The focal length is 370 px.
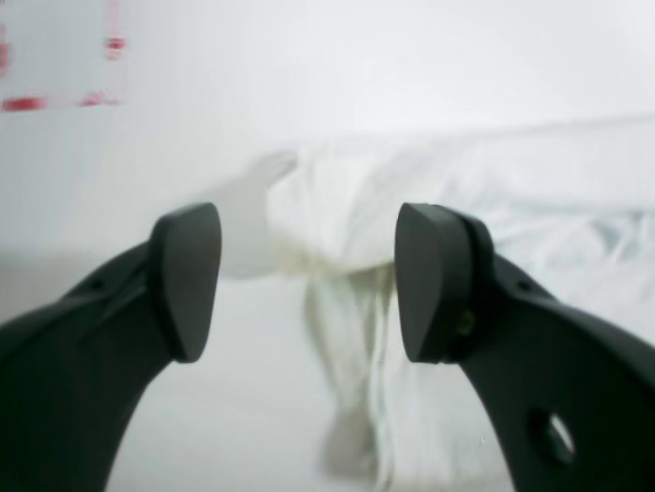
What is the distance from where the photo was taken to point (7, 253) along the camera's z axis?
0.668 ft

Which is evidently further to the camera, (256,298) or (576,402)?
(256,298)

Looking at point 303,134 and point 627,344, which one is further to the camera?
point 303,134

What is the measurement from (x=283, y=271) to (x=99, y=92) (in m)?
0.15

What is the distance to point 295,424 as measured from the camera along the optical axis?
19.9cm

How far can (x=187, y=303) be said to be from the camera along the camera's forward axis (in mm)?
87

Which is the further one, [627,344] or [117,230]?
[117,230]

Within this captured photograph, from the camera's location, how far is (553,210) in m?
0.22

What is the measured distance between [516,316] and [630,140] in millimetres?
227

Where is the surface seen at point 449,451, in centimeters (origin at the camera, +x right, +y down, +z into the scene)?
(6.6, 11.2, 20.2)

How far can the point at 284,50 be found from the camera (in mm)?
226

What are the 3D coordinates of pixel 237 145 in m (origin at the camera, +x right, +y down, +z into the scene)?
(-0.053, -0.059, 0.217)

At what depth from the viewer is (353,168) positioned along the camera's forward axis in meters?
0.22

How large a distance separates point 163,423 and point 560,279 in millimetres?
237

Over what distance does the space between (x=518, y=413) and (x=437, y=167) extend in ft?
0.56

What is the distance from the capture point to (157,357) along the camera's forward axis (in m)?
0.08

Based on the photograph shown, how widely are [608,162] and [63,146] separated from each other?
324 millimetres

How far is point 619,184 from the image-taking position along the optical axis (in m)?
0.22

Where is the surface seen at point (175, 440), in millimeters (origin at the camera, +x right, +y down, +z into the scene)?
(-82, 104, 195)

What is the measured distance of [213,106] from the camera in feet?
0.72

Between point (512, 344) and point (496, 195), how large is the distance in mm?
168
